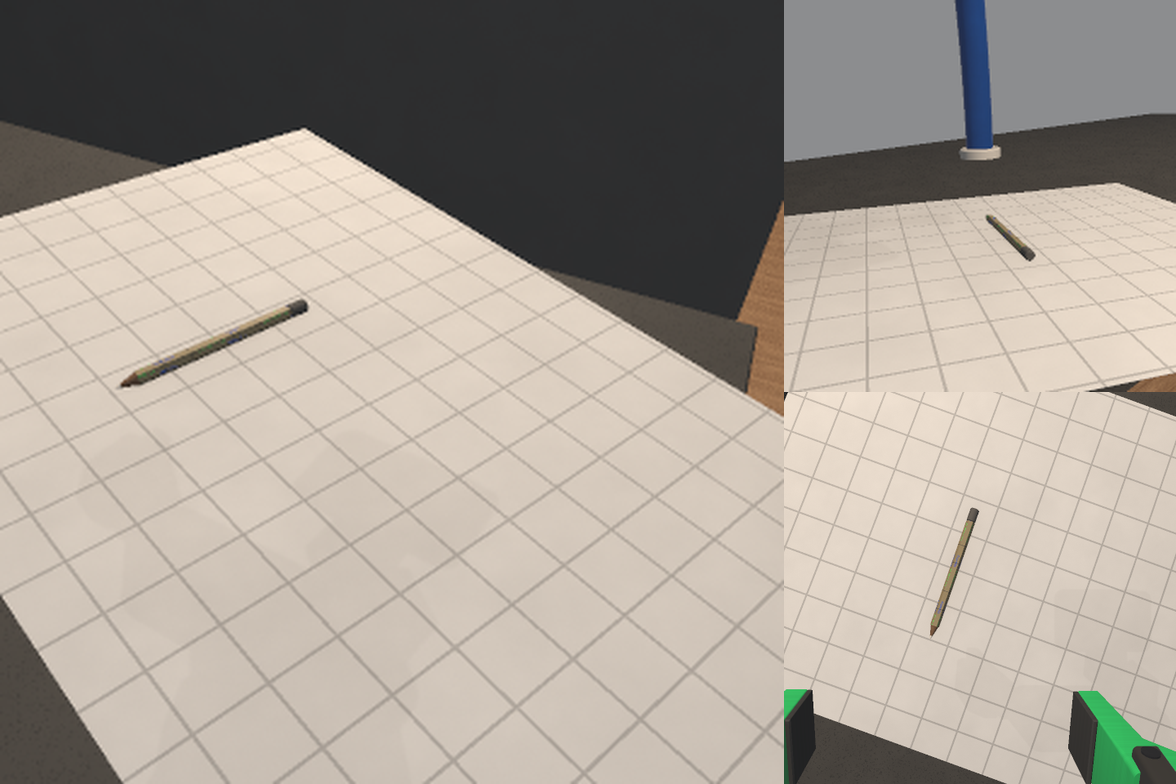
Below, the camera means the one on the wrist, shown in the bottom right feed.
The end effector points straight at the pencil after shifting 0.6cm to the right and 0.8cm up.
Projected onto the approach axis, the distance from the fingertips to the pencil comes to 27.2cm.
